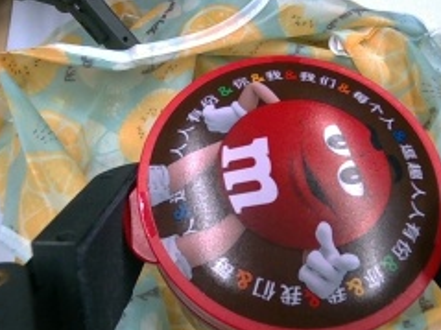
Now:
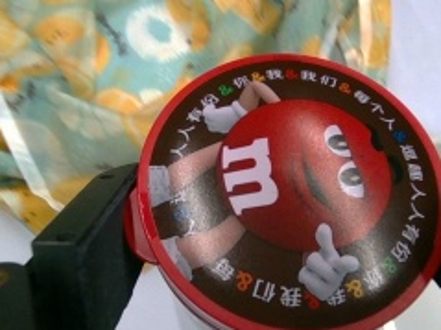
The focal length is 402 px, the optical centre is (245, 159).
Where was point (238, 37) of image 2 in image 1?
hidden
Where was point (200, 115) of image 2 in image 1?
moved
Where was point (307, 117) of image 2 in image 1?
moved
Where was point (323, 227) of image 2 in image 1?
moved
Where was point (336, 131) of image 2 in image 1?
moved
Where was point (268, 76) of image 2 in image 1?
moved
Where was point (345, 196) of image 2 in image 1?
moved
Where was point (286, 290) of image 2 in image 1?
moved
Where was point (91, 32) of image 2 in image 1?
hidden
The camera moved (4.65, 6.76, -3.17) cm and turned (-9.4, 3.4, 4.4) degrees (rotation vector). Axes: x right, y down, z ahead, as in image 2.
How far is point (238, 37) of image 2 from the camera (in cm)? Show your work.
Match in image 1: hidden, so can't triangulate
Depth ≈ 24.7 cm
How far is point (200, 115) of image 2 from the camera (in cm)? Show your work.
Match in image 1: it moved, so can't triangulate
Depth ≈ 8.8 cm
